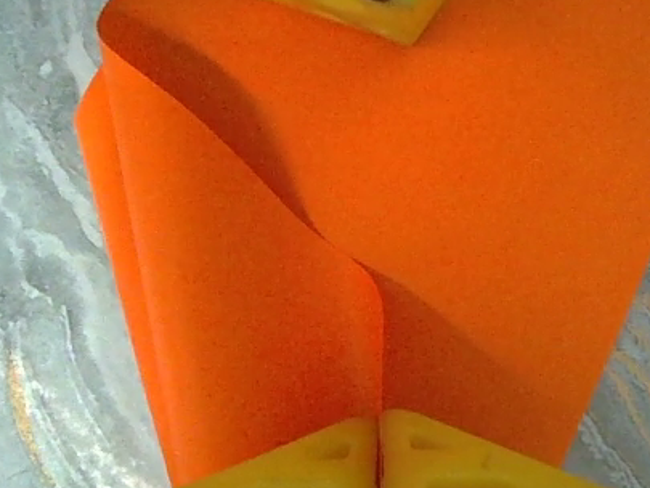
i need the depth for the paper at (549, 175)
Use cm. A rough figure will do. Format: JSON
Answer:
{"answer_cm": 10}
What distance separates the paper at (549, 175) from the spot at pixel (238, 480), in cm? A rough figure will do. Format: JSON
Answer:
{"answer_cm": 6}
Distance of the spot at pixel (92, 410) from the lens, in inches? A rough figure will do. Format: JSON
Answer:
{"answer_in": 4}
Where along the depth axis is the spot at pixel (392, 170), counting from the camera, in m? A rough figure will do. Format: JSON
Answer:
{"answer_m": 0.10}
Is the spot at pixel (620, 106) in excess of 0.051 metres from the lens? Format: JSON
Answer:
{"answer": true}
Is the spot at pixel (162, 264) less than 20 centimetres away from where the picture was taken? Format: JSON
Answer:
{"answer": true}
